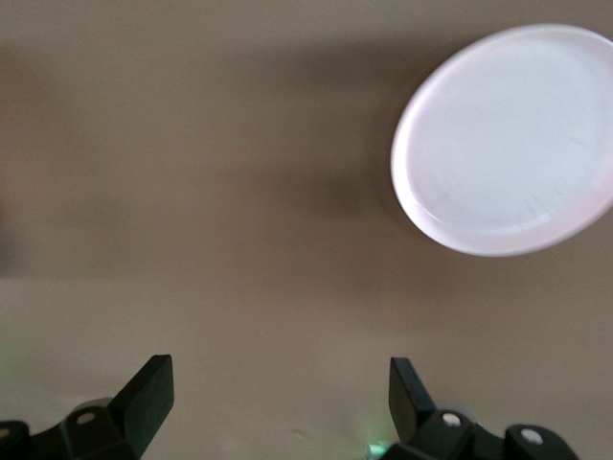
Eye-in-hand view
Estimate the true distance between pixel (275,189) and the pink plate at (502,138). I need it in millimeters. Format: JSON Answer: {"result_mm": 200}
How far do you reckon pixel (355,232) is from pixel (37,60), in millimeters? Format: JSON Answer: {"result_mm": 323}
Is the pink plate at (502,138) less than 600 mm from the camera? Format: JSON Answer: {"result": true}
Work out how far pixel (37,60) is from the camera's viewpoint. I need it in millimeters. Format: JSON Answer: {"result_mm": 319}
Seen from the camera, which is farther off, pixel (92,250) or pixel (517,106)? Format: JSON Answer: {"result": "pixel (92,250)"}
